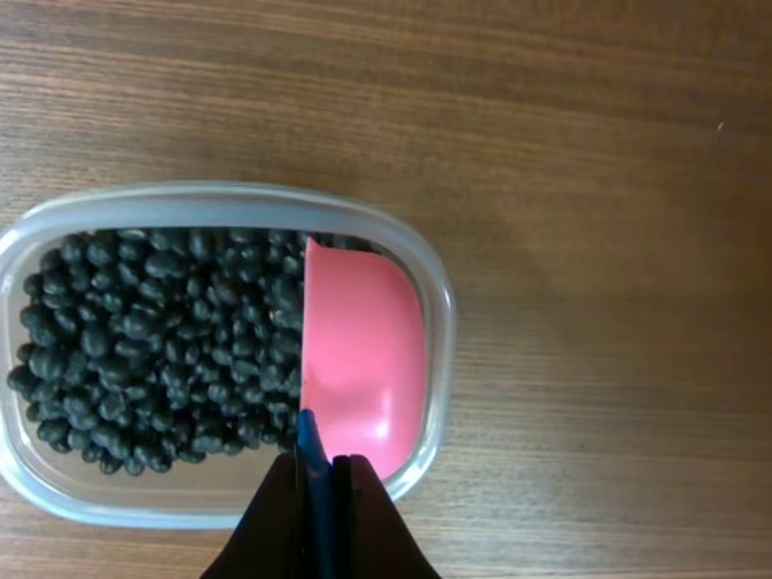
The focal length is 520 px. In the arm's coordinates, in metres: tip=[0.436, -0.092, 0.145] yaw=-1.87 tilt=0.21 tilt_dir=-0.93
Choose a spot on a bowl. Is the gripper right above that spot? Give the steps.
Bowl: at (195, 497)
Going straight down, the gripper lands at: (323, 480)
Offset right in the image: about -0.038 m
Offset up in the image: about -0.068 m
Image right, in the arm's axes = (cos(yaw), sin(yaw)) = (cos(-1.87), sin(-1.87)) = (-0.295, -0.956)
Image up, in the arm's axes = (-sin(yaw), cos(yaw)) = (0.956, -0.295)
Move = offset right * image right + offset up * image up = -0.038 * (-0.295, -0.956) + (-0.068) * (0.956, -0.295) = (-0.054, 0.056) m
Target = tip + move = (0.436, -0.092) + (-0.054, 0.056) = (0.382, -0.036) m
Distance to move = sqrt((-0.054)^2 + 0.056^2) = 0.078 m
Lined up (within 0.02 m)? 0.078 >= 0.02, so no
